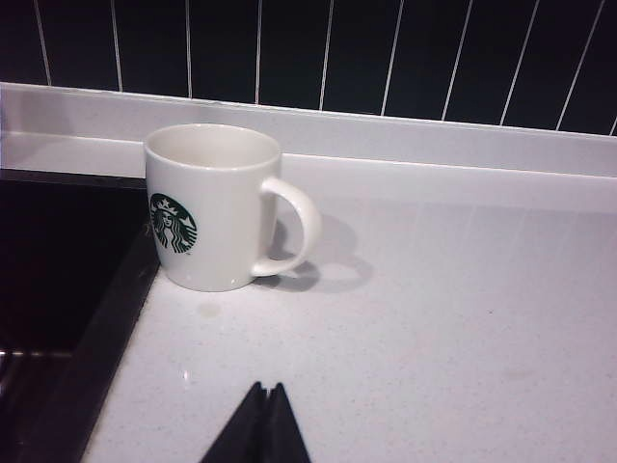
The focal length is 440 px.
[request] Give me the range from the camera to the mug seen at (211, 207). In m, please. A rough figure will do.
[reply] 0.26
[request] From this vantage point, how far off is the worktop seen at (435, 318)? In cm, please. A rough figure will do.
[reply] 29
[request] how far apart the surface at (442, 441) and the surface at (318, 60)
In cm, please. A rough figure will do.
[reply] 42
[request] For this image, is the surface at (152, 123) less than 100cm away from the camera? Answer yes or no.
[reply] Yes.
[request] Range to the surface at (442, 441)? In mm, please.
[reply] 212
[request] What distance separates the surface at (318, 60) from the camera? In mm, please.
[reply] 507
